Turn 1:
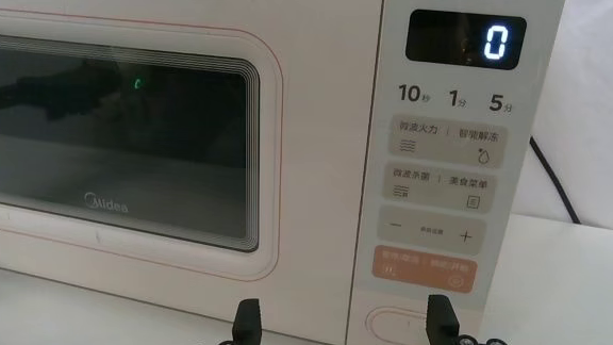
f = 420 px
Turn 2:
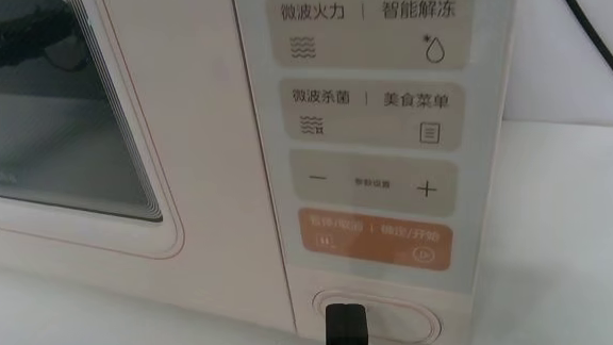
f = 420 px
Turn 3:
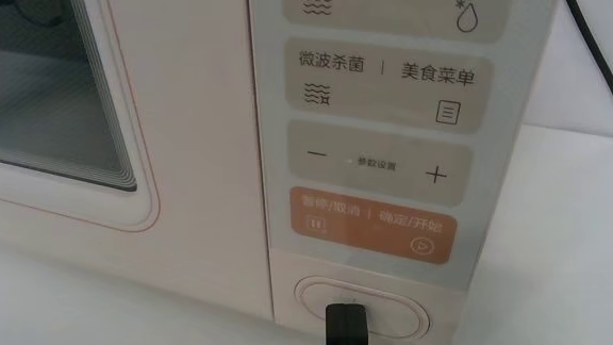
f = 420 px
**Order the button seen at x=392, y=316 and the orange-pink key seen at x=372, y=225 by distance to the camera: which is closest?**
The orange-pink key, by the look of it.

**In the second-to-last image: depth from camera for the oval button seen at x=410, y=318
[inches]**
Its depth is about 7.1 inches.

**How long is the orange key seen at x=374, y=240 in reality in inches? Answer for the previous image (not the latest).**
Around 2.3 inches, longest side.

